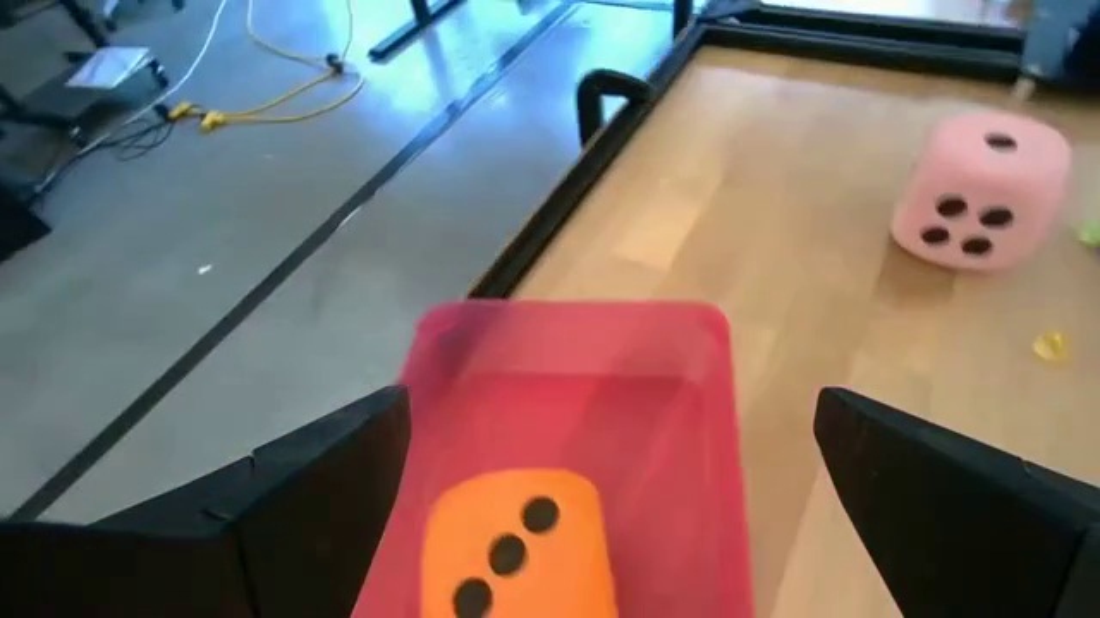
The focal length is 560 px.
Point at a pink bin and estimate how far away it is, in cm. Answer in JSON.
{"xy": [581, 387], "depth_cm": 39.3}
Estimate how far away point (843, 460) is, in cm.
9.7
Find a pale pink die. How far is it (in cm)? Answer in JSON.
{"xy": [975, 213], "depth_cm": 37.6}
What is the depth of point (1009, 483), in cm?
6.7
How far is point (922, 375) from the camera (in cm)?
37.0
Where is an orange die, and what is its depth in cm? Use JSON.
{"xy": [518, 565], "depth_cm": 23.1}
